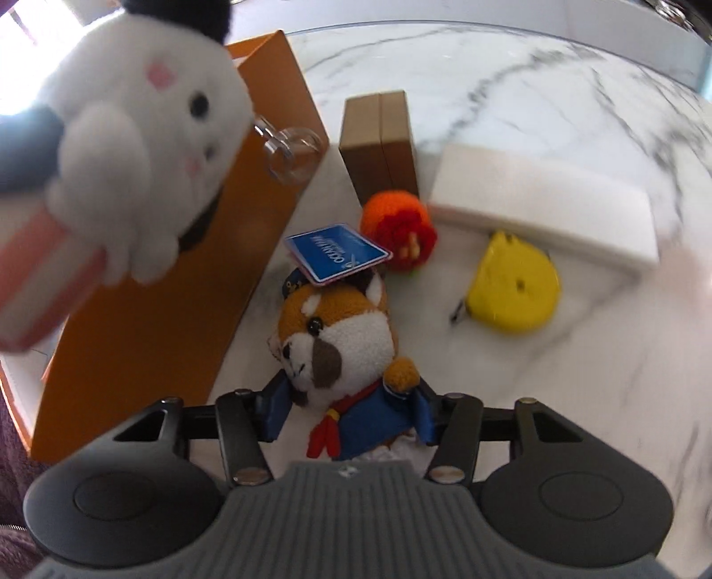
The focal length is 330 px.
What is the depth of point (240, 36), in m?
1.505
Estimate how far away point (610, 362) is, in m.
0.148
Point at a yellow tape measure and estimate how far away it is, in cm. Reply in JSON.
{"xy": [513, 287], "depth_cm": 16.3}
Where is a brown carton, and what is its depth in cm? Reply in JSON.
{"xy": [382, 138], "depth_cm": 17.9}
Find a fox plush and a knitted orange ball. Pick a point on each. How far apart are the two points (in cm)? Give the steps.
Fox plush: at (337, 343), depth ≈ 11.6 cm
Knitted orange ball: at (398, 227), depth ≈ 17.7 cm
Offset across the image ≈ 6.2 cm
Depth offset = 17.7 - 11.6 = 6.1 cm
Straight-line distance = √(offset across the image² + depth offset²) = √(6.2² + 6.1²) = 8.7 cm
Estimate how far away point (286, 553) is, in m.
0.038
